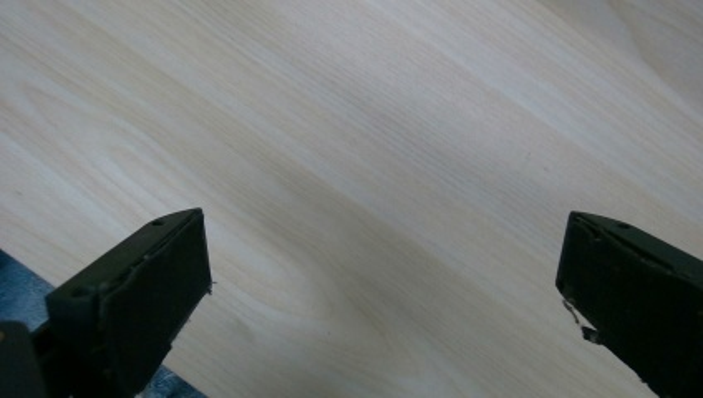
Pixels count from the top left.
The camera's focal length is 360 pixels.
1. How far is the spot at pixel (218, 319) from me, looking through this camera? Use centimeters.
16.3cm
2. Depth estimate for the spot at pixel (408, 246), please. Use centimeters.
16.5cm
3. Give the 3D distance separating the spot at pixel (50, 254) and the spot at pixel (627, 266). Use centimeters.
21.5cm
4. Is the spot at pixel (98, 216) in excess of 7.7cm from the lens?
yes
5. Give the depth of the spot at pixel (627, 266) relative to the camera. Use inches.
2.7in
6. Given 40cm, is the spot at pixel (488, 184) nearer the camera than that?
yes
